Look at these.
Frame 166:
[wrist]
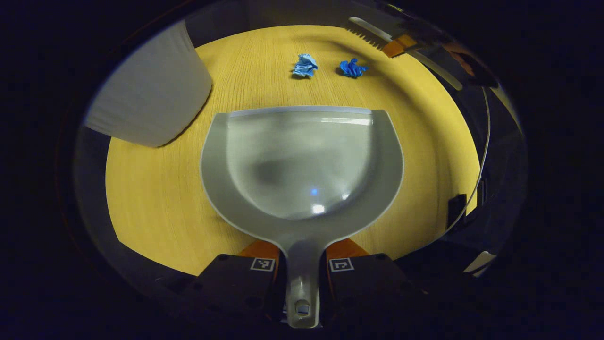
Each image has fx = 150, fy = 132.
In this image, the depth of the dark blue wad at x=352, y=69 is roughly 18.2 cm.
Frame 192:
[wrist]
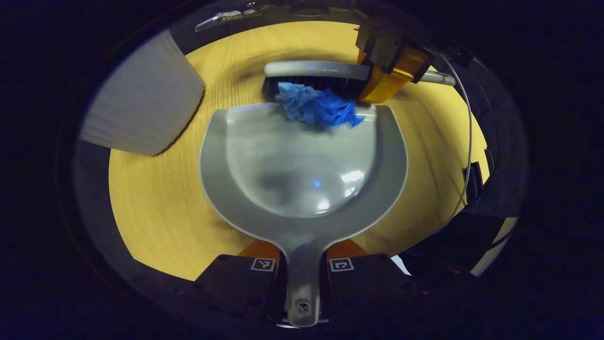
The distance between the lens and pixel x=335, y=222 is 12.7 cm.
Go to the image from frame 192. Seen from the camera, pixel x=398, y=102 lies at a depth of 17.4 cm.
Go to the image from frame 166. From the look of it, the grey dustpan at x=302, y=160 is 15.6 cm from the camera.
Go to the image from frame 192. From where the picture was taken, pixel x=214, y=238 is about 14.7 cm away.
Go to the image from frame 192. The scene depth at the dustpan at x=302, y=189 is 15.0 cm.
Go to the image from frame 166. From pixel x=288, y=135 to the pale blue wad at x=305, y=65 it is 14.6 cm.
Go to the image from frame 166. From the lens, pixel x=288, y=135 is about 15.8 cm away.
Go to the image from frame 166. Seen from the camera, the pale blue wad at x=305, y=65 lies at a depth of 17.8 cm.
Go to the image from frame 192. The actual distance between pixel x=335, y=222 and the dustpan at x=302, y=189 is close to 5.0 cm.
